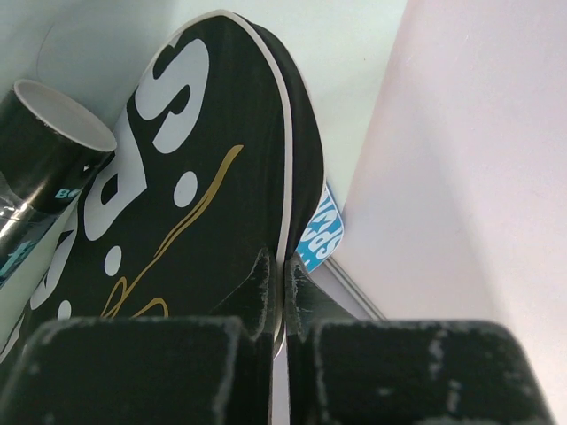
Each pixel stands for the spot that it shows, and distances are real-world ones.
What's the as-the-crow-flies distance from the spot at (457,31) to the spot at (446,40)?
0.7 inches
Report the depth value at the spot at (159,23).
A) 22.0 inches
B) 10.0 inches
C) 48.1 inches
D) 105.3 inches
B
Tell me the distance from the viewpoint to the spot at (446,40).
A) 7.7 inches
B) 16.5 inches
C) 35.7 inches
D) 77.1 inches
B
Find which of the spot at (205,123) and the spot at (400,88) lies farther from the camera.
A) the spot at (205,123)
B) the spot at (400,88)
B
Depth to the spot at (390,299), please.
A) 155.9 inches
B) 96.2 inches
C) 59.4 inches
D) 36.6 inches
D
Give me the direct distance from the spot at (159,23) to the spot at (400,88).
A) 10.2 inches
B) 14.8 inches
B
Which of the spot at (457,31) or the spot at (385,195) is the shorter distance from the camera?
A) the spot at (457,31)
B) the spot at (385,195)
A
